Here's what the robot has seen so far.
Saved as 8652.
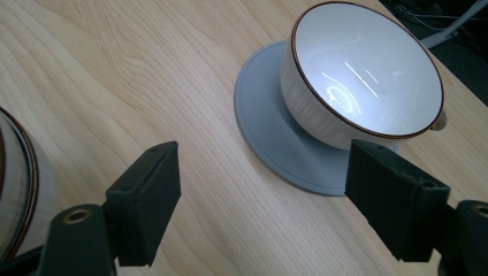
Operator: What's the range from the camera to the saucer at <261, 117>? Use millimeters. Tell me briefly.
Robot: Somewhere near 209 millimeters.
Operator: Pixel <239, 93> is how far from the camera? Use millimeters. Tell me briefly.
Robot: The depth is 215 millimeters.
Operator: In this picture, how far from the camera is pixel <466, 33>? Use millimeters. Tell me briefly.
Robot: Pixel <466, 33> sits about 1735 millimeters away.
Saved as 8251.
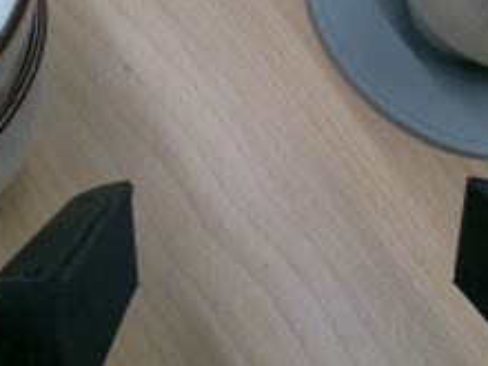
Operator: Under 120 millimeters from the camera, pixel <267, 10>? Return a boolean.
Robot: false
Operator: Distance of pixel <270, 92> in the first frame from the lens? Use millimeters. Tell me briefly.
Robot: The depth is 222 millimeters.
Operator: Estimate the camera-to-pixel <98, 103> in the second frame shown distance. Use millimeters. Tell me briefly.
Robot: It's about 179 millimeters away.
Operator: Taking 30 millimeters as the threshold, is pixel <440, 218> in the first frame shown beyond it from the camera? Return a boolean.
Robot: true
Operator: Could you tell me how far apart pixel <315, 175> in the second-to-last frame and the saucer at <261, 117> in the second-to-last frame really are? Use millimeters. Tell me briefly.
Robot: Roughly 64 millimeters.
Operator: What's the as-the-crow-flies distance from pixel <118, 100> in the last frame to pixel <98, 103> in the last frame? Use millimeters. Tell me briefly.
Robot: Estimated: 7 millimeters.
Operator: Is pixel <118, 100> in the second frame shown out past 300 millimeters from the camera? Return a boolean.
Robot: false
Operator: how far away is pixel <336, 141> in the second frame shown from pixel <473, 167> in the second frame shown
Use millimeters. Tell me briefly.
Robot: Just about 68 millimeters.
